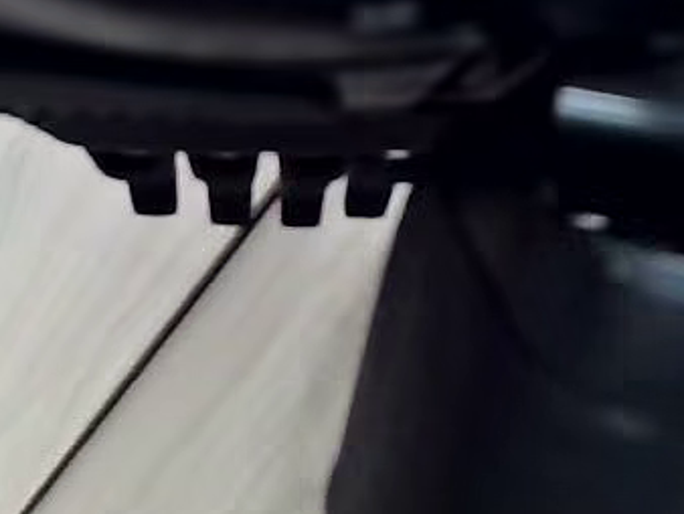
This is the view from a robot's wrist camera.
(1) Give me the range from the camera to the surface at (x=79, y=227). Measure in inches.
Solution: 14.1in
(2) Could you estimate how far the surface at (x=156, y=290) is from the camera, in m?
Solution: 0.357m
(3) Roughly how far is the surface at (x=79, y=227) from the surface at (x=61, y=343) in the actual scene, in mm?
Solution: 79mm
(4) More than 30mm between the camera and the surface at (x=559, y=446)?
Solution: Yes
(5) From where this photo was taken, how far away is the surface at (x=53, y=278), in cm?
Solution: 36.6cm
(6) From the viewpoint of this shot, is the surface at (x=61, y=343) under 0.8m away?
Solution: Yes
